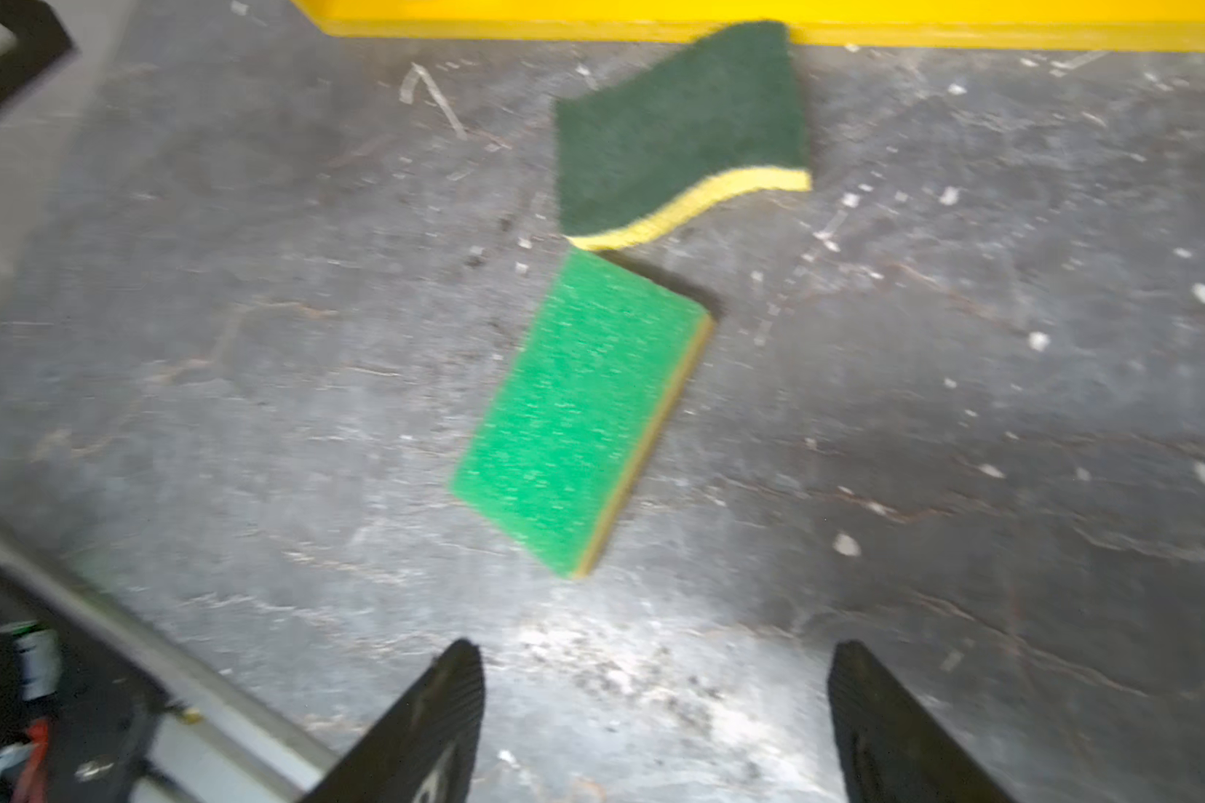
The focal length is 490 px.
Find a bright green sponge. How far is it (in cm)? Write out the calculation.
Pixel: (603, 365)
Opposite edges: (515, 538), (645, 279)
Size in pixels = sqrt((645 - 515)^2 + (538 - 279)^2) = 290 px
Real size: about 11.2 cm
Distance from the camera = focal length * real size / size in pixels = 490 * 11.2 / 290 = 18.9 cm
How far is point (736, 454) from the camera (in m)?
0.199
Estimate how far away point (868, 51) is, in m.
0.217
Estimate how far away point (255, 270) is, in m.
0.307
